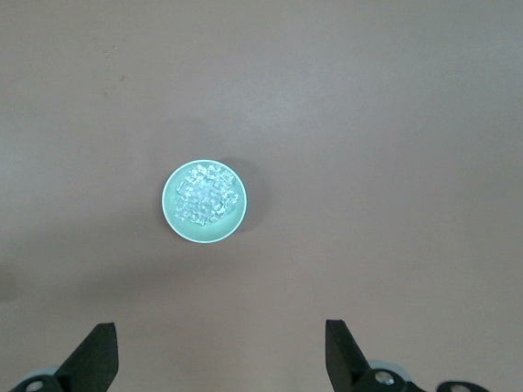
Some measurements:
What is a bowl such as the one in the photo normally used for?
Holding food or small items
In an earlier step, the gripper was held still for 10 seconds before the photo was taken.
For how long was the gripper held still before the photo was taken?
10 seconds
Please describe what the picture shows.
The picture shows a pale mint-coloured bowl holding small, clear, cube-like pieces on a plain greyish surface, with dark gripper fingers visible at the bottom edge.
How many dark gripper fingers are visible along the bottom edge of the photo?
Two dark gripper fingers are visible.
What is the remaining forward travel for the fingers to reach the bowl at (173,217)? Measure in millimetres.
Approx. 411 mm
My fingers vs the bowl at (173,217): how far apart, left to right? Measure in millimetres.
102 mm left
